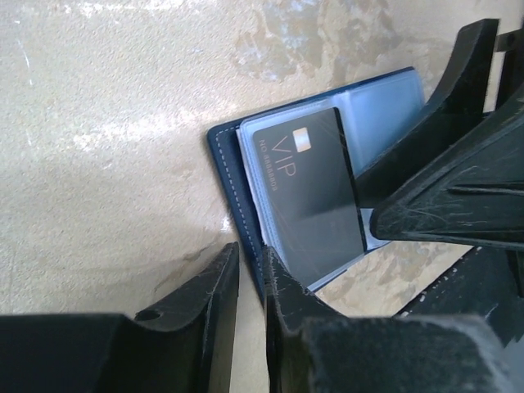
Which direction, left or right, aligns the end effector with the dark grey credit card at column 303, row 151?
right
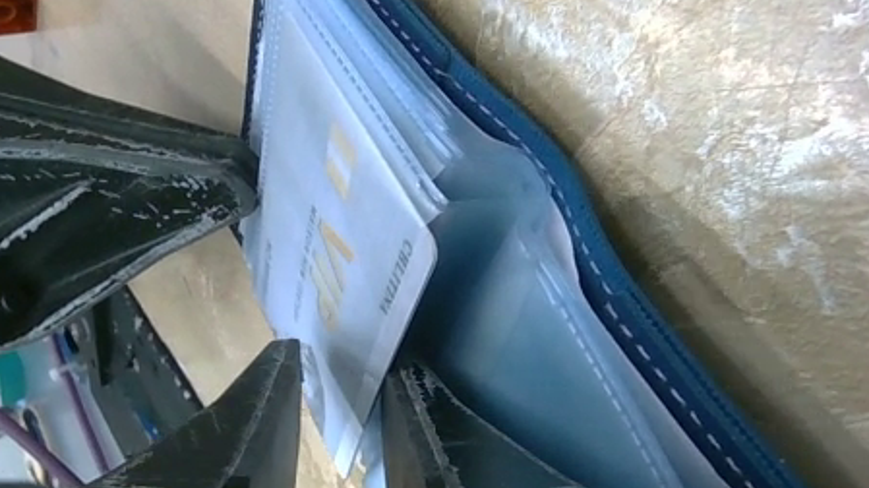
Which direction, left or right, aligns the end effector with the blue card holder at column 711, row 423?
right
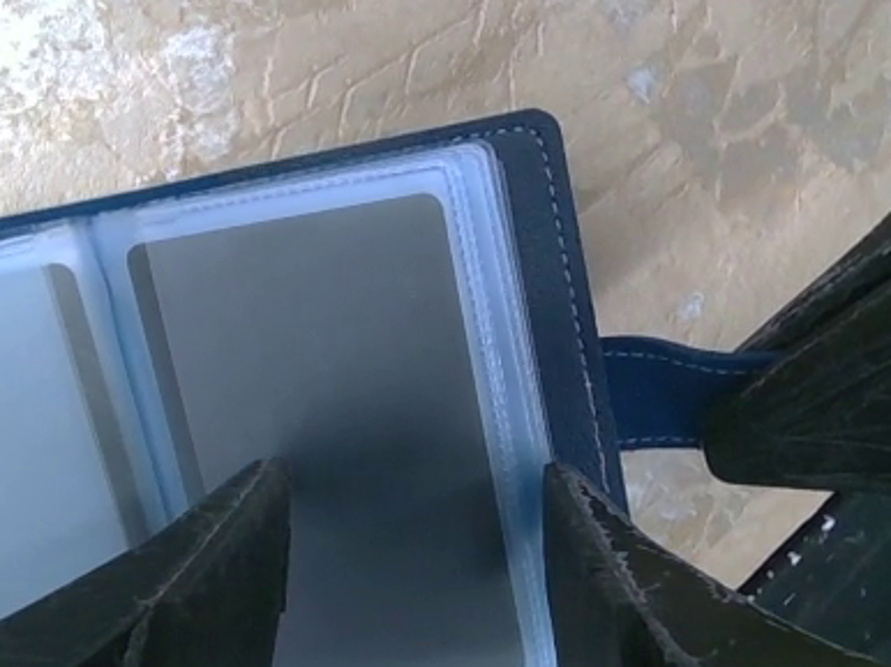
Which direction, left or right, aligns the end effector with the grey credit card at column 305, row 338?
left
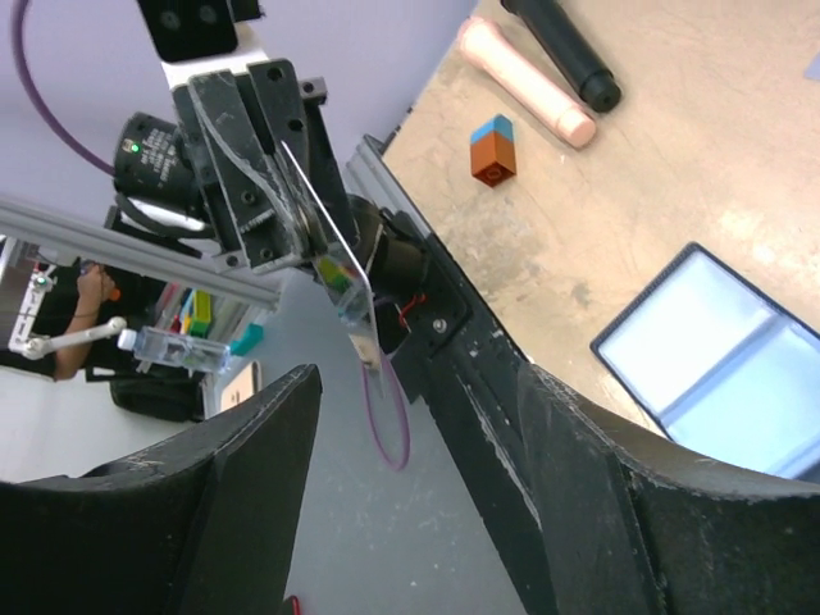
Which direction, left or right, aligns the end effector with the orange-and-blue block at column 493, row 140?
right
